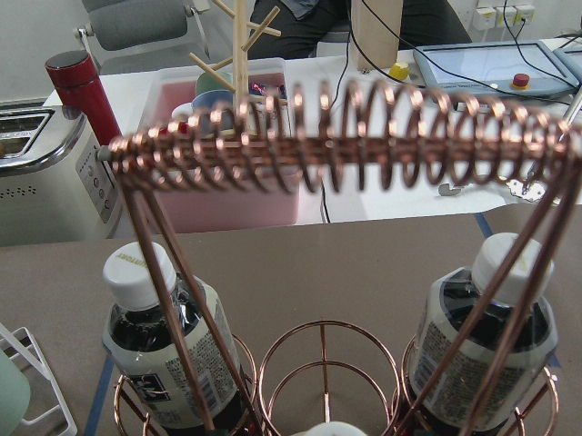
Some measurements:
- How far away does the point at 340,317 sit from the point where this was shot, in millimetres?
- 416 millimetres
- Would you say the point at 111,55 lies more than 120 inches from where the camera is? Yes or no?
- No
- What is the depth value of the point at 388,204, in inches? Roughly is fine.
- 27 inches
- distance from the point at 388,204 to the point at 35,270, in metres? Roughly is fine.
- 0.50 metres
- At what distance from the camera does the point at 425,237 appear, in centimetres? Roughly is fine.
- 48 centimetres
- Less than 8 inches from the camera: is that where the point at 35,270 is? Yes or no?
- No
